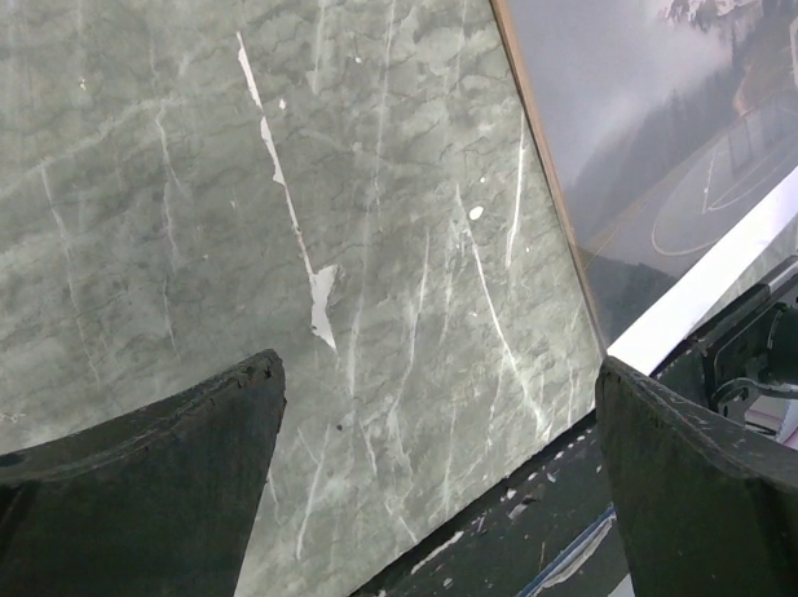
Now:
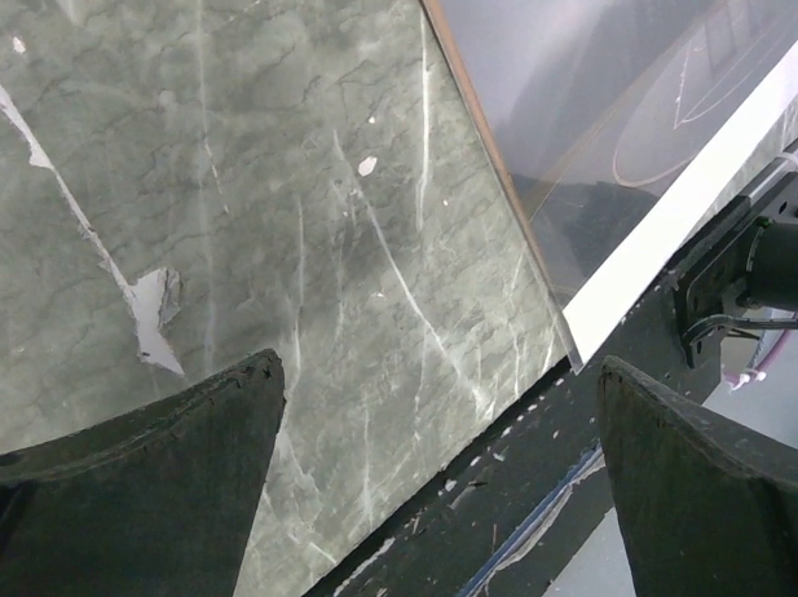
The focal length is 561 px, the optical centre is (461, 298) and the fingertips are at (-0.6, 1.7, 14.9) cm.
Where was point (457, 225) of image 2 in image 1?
[534, 269]
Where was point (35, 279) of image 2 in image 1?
[260, 258]
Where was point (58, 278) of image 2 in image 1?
[273, 260]
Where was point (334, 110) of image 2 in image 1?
[458, 169]
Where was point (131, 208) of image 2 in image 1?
[324, 218]
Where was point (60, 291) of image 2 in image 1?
[272, 269]
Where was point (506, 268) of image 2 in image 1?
[568, 310]
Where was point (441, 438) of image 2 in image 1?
[507, 448]
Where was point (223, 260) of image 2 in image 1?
[373, 266]
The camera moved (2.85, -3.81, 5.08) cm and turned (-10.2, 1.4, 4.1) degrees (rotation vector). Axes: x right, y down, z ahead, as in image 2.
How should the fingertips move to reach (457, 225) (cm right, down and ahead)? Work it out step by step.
In image 1: (534, 269)
Lens distortion: small
Corrected for the turn = (534, 269) rotated by (10.2, -1.4, -4.1) degrees = (516, 162)
Parallax in y = 162 - 225 = -63 px
Pixels from centre = 162 - 298 = -136 px
Depth = (focal length * move down - pixels from centre * move ahead) / parallax = (561 * (-3.81) - (-136) * 5.08) / (-63) = (-2137.41 - (-690.88)) / (-63) = -1446.53 / (-63) = 23.0 cm
Right of the camera = (x - centre x) * depth / focal length = (457 - 461) * 23.0 / 561 = -0.2 cm
Down from the camera = (y - centre y) * depth / focal length = (225 - 298) * 23.0 / 561 = -3.0 cm
From the fingertips = (right, down, depth) - fingertips = (-0.2, -3.0, 23.0) - (-0.6, 1.7, 14.9) = (0.4, -4.7, 8.1) cm
Is that point where the fingertips would close? no
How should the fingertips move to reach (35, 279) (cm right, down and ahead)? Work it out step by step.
In image 1: (260, 258)
Lens distortion: small
Corrected for the turn = (260, 258) rotated by (10.2, -1.4, -4.1) degrees = (233, 170)
Parallax in x = 233 - 35 = 198 px
Pixels from centre = 233 - 461 = -228 px
Depth = (focal length * move right - pixels from centre * move ahead) / parallax = (561 * 2.85 - (-228) * 5.08) / 198 = (1598.85 - (-1158.24)) / 198 = 2757.09 / 198 = 13.9 cm
Right of the camera = (x - centre x) * depth / focal length = (35 - 461) * 13.9 / 561 = -10.6 cm
Down from the camera = (y - centre y) * depth / focal length = (279 - 298) * 13.9 / 561 = -0.5 cm
From the fingertips = (right, down, depth) - fingertips = (-10.6, -0.5, 13.9) - (-0.6, 1.7, 14.9) = (-10.0, -2.2, -1.0) cm
Is that point where the fingertips would close? no
